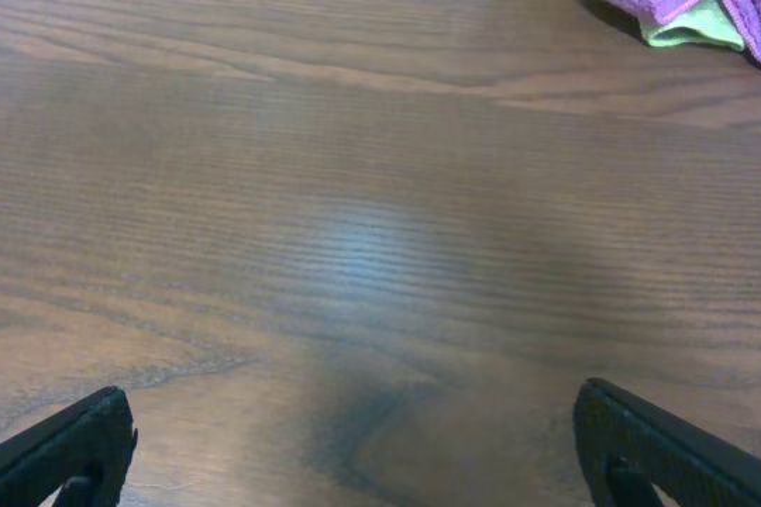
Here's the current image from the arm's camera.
Is the cloth near 702,26 right of the gripper or left of it?
Right
How far vertically does the cloth near 702,26 sit from the gripper's forward line, in the gripper's own frame?
Up 3.3 inches
